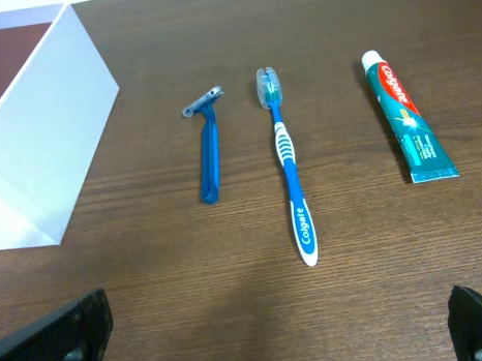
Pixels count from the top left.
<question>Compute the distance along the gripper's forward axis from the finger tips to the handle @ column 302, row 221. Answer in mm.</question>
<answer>Approximately 128 millimeters.</answer>
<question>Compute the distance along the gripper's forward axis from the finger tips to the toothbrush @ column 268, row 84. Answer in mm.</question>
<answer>Approximately 243 millimeters.</answer>
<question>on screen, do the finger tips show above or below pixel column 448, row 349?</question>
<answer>Above.</answer>
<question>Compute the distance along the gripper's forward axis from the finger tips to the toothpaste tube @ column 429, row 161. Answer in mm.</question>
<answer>Approximately 158 millimeters.</answer>
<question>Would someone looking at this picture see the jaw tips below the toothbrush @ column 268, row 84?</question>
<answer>Yep.</answer>
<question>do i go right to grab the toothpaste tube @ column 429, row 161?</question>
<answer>Yep.</answer>
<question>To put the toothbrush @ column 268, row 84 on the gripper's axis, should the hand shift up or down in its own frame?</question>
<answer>Up.</answer>
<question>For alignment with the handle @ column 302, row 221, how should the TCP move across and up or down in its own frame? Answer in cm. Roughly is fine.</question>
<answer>2 centimeters right, 5 centimeters down.</answer>
